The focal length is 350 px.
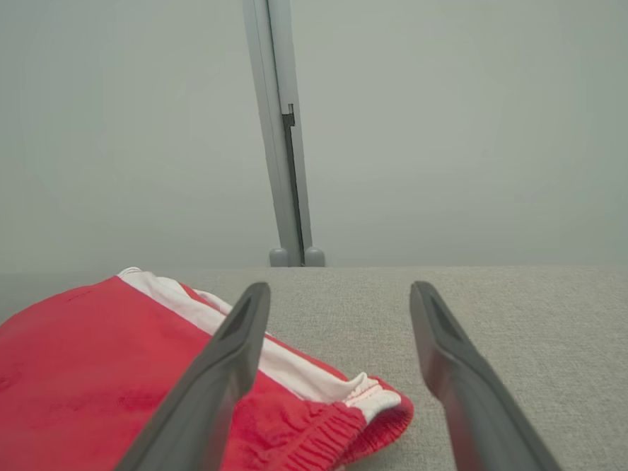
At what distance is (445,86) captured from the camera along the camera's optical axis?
550 millimetres

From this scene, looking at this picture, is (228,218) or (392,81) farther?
(228,218)

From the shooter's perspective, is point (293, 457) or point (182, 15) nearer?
point (293, 457)

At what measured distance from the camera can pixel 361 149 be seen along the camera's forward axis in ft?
2.003

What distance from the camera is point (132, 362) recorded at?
0.675 ft

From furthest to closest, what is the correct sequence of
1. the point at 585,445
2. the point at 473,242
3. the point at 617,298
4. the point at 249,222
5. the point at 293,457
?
the point at 249,222
the point at 473,242
the point at 617,298
the point at 585,445
the point at 293,457

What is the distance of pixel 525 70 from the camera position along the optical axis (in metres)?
0.521

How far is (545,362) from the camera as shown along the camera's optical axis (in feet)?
0.681

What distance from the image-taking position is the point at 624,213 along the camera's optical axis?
574 mm

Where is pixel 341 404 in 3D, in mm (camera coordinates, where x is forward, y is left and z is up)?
(138, -11, -69)

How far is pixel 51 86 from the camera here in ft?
2.133

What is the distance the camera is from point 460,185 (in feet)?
1.986

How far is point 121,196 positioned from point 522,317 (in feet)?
2.393

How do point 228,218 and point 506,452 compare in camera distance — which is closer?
point 506,452

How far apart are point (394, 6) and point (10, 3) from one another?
63.1 cm

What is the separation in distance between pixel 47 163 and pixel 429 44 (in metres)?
0.738

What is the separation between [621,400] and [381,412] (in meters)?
0.148

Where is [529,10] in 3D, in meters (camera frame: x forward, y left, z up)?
(0.492, -0.308, 0.323)

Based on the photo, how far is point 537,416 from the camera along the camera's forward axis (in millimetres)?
171

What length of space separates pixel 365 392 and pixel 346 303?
0.147 meters

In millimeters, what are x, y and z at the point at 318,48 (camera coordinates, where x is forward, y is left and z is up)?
(560, -7, 291)

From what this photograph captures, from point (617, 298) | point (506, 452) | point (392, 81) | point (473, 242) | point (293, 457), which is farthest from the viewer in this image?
point (473, 242)

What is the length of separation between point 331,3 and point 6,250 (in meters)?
0.876
